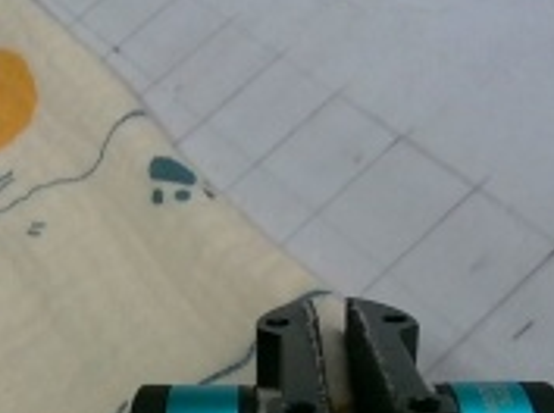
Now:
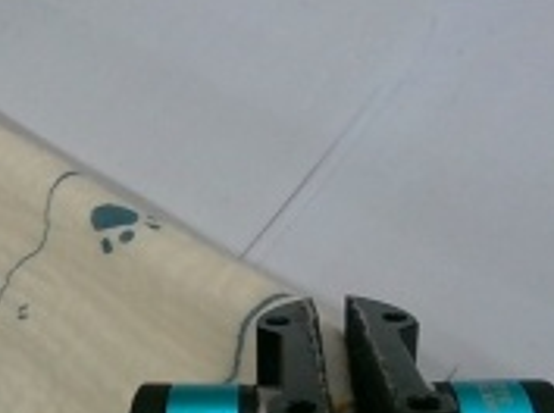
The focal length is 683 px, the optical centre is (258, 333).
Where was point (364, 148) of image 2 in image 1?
out of view
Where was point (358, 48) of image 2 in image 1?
out of view
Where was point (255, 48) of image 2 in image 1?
out of view
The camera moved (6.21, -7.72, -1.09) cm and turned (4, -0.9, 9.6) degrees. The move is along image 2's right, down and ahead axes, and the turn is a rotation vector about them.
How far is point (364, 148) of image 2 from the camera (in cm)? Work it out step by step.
Match in image 1: out of view, so can't triangulate
Depth by eye: about 16.9 cm
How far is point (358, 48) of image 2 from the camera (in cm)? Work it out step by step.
Match in image 1: out of view, so can't triangulate
Depth by eye: about 18.5 cm
